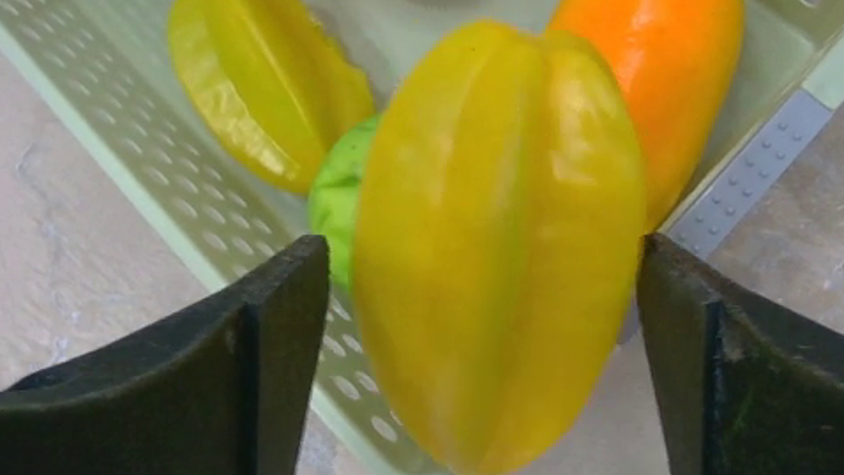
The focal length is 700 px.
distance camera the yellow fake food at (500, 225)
Around 121 millimeters.
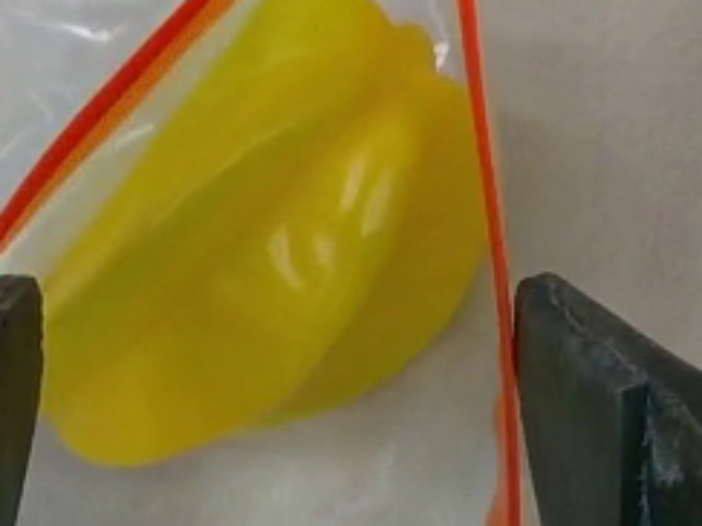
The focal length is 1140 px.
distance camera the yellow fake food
Around 163 millimeters.
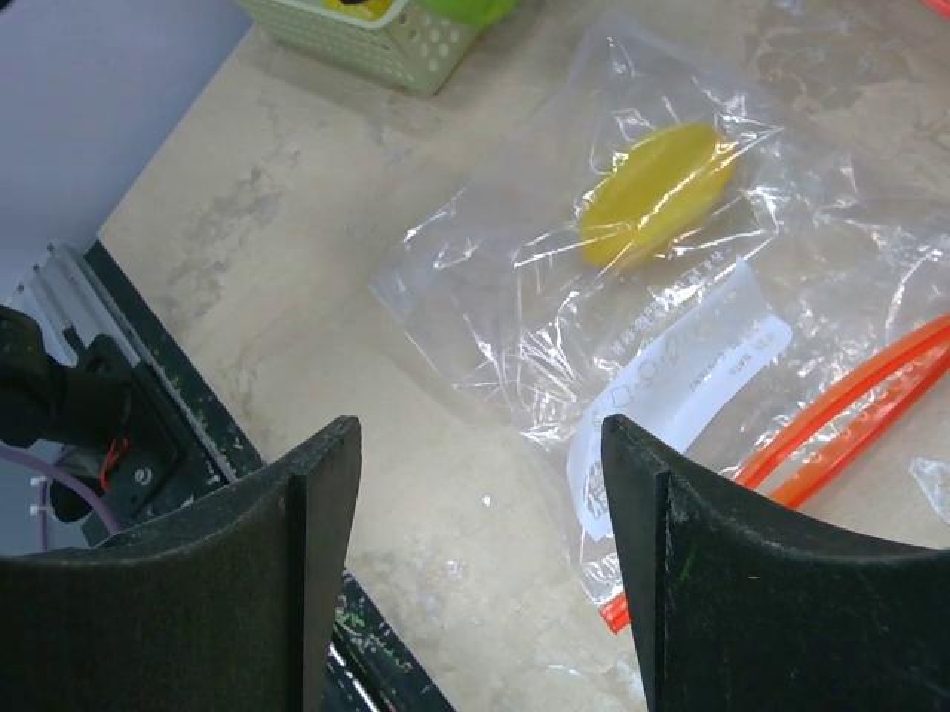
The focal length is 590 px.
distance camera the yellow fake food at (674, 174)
Around 311 millimeters.
